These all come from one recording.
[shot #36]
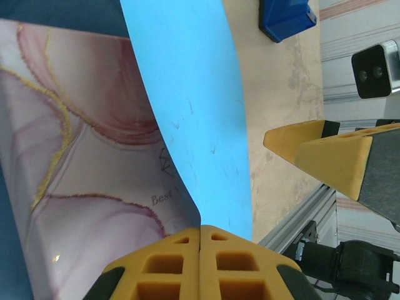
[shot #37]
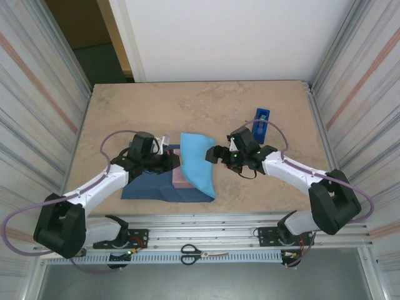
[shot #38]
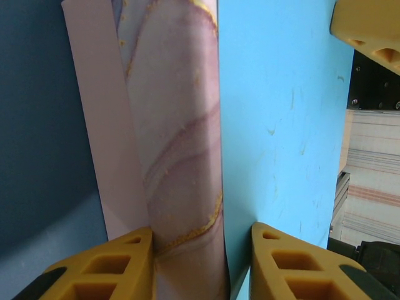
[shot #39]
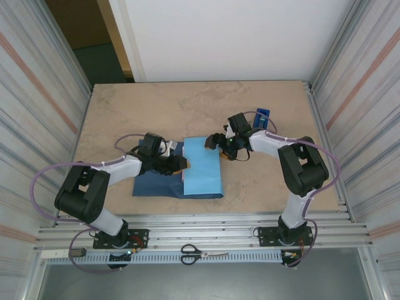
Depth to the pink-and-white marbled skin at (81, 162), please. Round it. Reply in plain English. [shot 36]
About 11 centimeters.
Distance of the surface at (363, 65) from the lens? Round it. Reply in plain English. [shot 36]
It's roughly 21 centimeters from the lens.
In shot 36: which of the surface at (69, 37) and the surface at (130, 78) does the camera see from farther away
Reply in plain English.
The surface at (130, 78).
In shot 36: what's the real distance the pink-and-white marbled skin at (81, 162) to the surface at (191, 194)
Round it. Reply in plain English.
My estimate is 7 centimeters.
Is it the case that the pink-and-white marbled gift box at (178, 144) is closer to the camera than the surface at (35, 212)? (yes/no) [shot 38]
Yes
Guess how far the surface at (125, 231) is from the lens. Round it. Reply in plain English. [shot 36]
About 12 centimeters from the camera.
